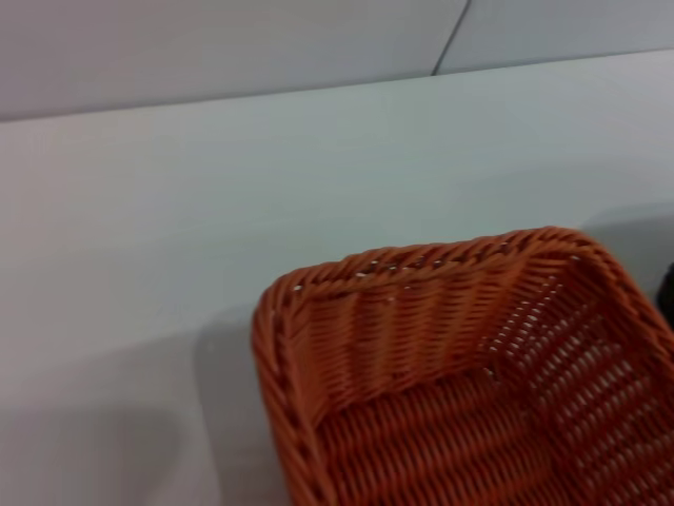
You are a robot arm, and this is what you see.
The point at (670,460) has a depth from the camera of 303 mm.
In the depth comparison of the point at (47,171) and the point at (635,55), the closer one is the point at (47,171).
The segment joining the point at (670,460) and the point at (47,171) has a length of 363 mm.
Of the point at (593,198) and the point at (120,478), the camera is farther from the point at (593,198).
